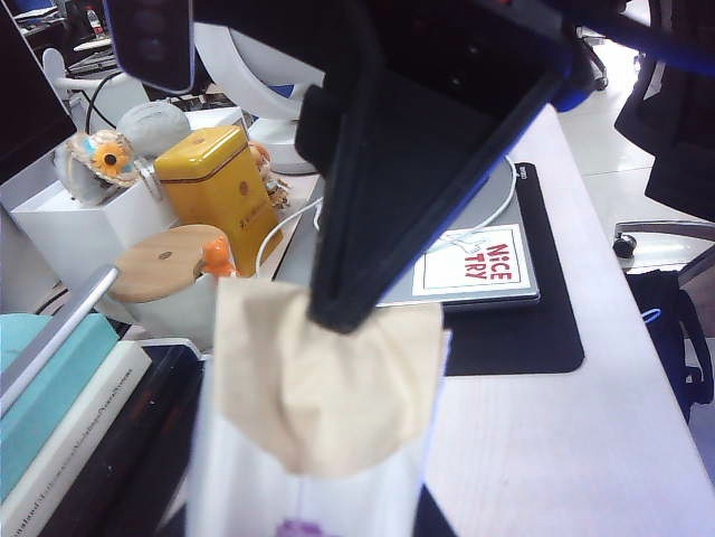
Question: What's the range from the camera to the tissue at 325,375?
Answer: The camera is 0.098 meters from the tissue at 325,375.

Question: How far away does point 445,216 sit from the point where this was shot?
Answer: Depth: 0.113 meters.

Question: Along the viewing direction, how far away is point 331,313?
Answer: Looks like 0.103 meters.

